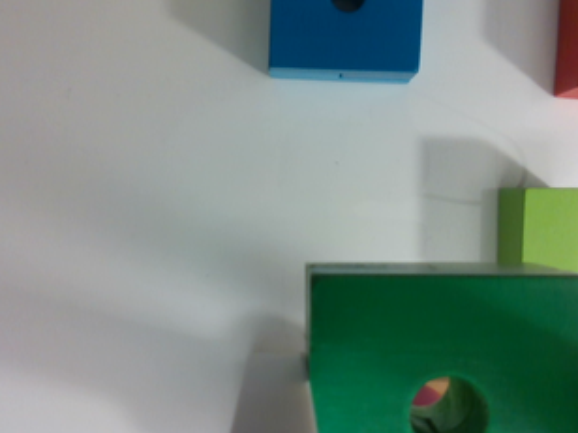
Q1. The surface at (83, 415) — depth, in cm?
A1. 30.7

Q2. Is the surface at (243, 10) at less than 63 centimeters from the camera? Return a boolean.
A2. true

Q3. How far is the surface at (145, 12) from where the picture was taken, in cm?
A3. 29.7

